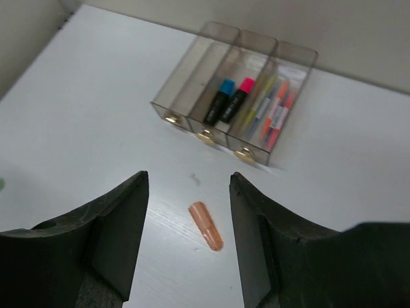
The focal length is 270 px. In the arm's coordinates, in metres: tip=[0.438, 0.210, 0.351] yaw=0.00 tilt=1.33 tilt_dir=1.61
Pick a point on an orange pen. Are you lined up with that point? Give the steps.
Orange pen: pixel (206, 225)
Where the gripper would land if lowered vertically: (231, 240)
Error right in the image ≈ -0.040 m
Error up in the image ≈ 0.023 m
Image right, in the arm's axes = (cos(yaw), sin(yaw)) = (cos(0.00), sin(0.00)) = (1.000, 0.000)
Image up, in the arm's axes = (-sin(yaw), cos(yaw)) = (0.000, 1.000)
Move = error right * image right + error up * image up = -0.040 * (1.000, 0.000) + 0.023 * (0.000, 1.000) = (-0.040, 0.023) m
Goal = tip + move = (0.438, 0.210) + (-0.040, 0.023) = (0.398, 0.233) m
Length of the move = sqrt((-0.040)^2 + 0.023^2) = 0.046 m
Lined up (within 0.02 m)? 0.046 >= 0.02, so no
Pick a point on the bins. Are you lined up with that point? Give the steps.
Bins: pixel (240, 90)
Where the gripper would land if lowered vertically: (231, 240)
Error right in the image ≈ 0.035 m
Error up in the image ≈ 0.278 m
Image right, in the arm's axes = (cos(yaw), sin(yaw)) = (cos(0.00), sin(0.00)) = (1.000, 0.000)
Image up, in the arm's axes = (-sin(yaw), cos(yaw)) = (0.000, 1.000)
Move = error right * image right + error up * image up = 0.035 * (1.000, 0.000) + 0.278 * (0.000, 1.000) = (0.035, 0.278) m
Goal = tip + move = (0.438, 0.210) + (0.035, 0.278) = (0.473, 0.488) m
Length of the move = sqrt(0.035^2 + 0.278^2) = 0.280 m
Lined up (within 0.02 m)? 0.280 >= 0.02, so no
